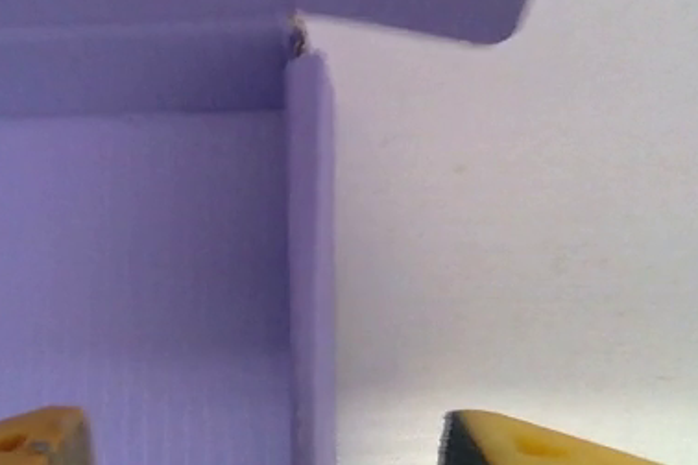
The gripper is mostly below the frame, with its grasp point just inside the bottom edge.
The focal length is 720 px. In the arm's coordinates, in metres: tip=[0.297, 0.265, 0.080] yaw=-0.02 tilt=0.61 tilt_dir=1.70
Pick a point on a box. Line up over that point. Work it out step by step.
Box: at (4, 152)
Going straight down, the gripper lands at: (301, 384)
Offset right in the image ~ -0.070 m
Offset up in the image ~ 0.054 m
Image right, in the arm's axes = (cos(yaw), sin(yaw)) = (cos(-0.02), sin(-0.02)) = (1.000, -0.020)
Image up, in the arm's axes = (-sin(yaw), cos(yaw)) = (0.020, 1.000)
Move = offset right * image right + offset up * image up = -0.070 * (1.000, -0.020) + 0.054 * (0.020, 1.000) = (-0.069, 0.055) m
Goal = tip + move = (0.297, 0.265) + (-0.069, 0.055) = (0.228, 0.320) m
Length of the move = sqrt((-0.069)**2 + 0.055**2) = 0.088 m
Already lined up (within 0.02 m)? 0.088 >= 0.02, so no
